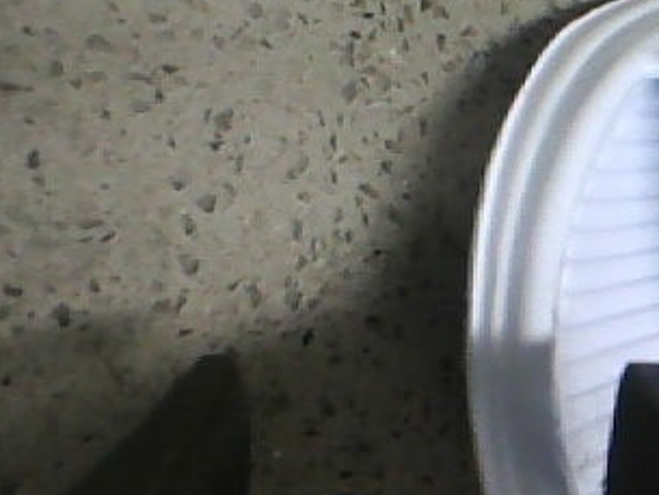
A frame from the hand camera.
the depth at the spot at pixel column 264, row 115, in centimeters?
roughly 15.4 centimetres
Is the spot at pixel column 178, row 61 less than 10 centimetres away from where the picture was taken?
nope
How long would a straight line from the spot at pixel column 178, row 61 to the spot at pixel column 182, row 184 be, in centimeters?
roughly 1.7 centimetres
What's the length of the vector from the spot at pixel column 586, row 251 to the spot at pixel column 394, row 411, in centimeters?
roughly 3.6 centimetres
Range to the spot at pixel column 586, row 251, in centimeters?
roughly 14.8 centimetres
